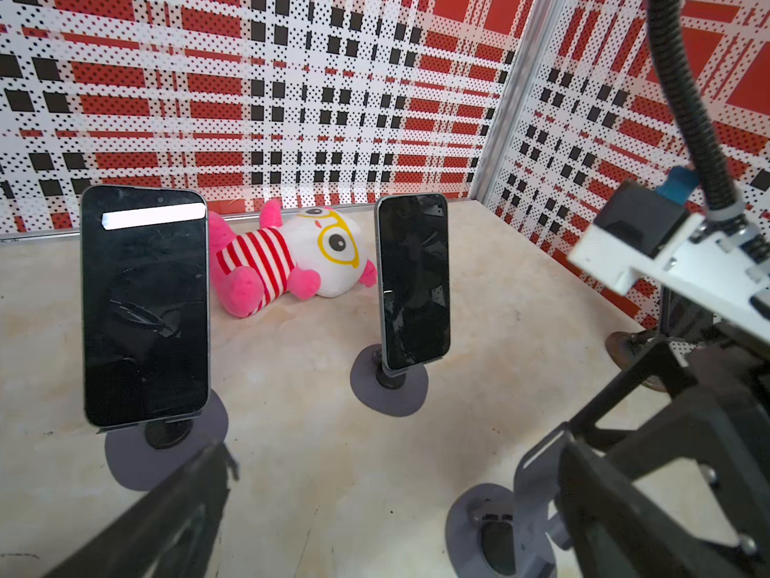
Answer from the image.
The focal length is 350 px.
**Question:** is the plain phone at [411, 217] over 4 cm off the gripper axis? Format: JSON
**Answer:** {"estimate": false}

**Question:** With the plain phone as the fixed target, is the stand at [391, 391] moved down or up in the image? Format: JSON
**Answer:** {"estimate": "up"}

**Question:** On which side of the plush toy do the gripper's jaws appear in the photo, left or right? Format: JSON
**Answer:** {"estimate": "right"}

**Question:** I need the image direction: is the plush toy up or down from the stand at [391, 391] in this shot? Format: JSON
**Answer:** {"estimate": "up"}

